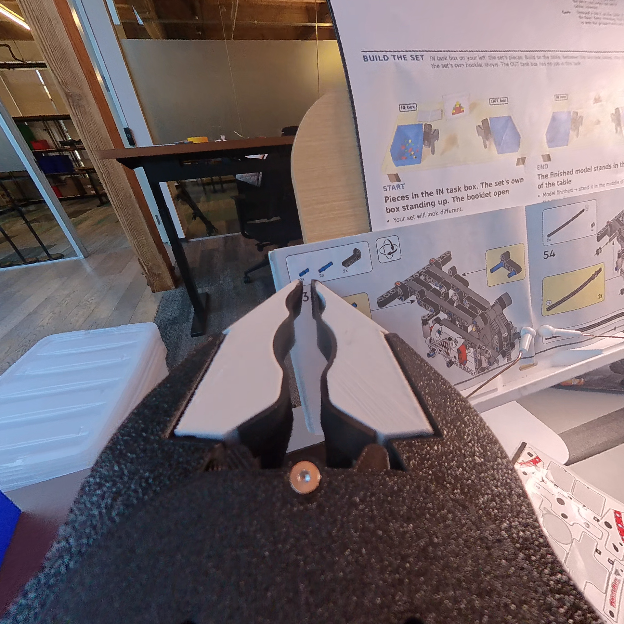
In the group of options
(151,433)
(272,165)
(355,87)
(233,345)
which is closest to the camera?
(151,433)

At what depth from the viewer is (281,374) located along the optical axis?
8.0 centimetres

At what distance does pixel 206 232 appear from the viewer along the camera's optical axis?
3.501 metres

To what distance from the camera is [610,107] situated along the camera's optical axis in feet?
0.700

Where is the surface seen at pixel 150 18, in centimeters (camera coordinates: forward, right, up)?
(291.7, -179.5, 327.6)

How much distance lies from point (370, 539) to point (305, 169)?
0.559 ft

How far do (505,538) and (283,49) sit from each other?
385.0 centimetres

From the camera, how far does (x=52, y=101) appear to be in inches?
159.64

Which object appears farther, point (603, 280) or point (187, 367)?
point (603, 280)

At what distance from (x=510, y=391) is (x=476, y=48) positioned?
0.245 meters

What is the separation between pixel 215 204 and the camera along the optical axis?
168.06 inches

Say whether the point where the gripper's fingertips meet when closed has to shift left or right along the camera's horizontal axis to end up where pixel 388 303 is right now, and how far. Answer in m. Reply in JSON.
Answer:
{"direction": "right", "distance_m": 0.052}

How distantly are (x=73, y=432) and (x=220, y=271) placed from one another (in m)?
2.006

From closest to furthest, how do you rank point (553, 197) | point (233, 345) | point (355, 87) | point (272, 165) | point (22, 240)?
point (233, 345)
point (355, 87)
point (553, 197)
point (272, 165)
point (22, 240)

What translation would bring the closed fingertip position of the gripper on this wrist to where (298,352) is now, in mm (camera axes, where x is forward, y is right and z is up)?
(14, -8, -40)

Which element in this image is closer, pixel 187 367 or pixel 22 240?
pixel 187 367

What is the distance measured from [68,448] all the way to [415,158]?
0.890 metres

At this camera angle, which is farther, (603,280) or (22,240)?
(22,240)

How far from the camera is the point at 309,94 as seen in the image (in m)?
2.939

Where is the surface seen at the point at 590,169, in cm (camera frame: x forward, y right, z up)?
(21.2, 22.6, 11.5)

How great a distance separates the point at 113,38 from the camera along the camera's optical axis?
231.7 centimetres

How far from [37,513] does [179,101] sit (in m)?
3.555

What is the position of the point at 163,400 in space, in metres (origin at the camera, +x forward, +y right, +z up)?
(0.072, -0.041, -0.024)

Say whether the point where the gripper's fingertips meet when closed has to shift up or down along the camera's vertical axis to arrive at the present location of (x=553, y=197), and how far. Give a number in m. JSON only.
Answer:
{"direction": "up", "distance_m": 0.076}

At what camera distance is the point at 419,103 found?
0.561 feet

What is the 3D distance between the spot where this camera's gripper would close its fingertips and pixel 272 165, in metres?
1.381

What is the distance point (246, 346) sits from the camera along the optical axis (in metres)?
0.090
